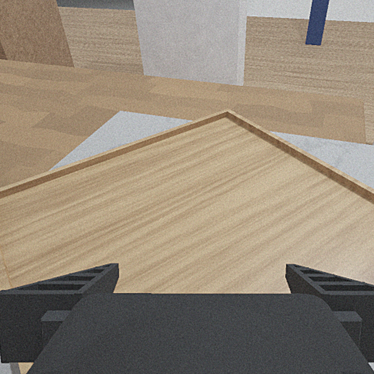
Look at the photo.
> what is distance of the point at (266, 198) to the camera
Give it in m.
0.318 metres.
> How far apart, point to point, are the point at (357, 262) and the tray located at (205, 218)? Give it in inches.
Somewhere around 5.2 inches.
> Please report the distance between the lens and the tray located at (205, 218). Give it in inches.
Roughly 11.9 inches.
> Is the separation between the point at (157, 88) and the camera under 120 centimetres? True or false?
True.
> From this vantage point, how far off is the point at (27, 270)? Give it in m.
Depth: 0.268 metres.
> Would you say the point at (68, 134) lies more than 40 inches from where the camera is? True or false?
False.
